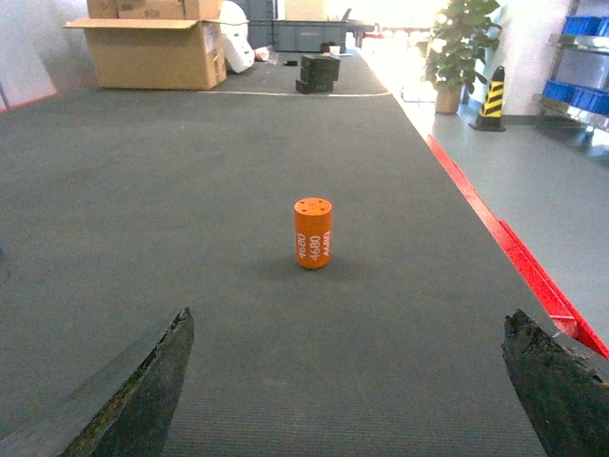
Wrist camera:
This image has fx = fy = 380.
distance from camera to pixel [444, 363] - 35.7 centimeters
pixel [403, 161] distance to camera - 84.8 centimeters
estimated depth of pixel [535, 410] - 8.4 centimeters
